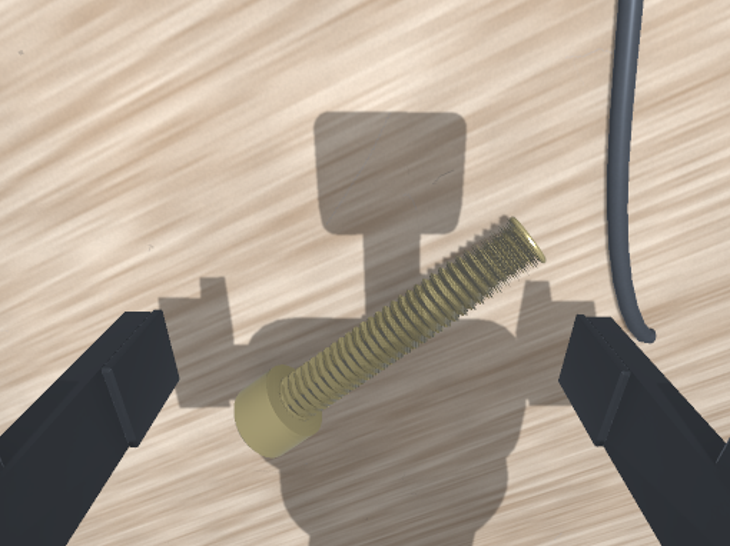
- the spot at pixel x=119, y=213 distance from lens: 12.2 cm.
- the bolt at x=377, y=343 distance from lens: 11.7 cm.
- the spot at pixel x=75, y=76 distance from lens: 10.7 cm.
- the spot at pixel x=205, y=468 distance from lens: 16.6 cm.
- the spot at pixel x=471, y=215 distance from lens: 12.0 cm.
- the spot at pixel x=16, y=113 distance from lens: 11.1 cm.
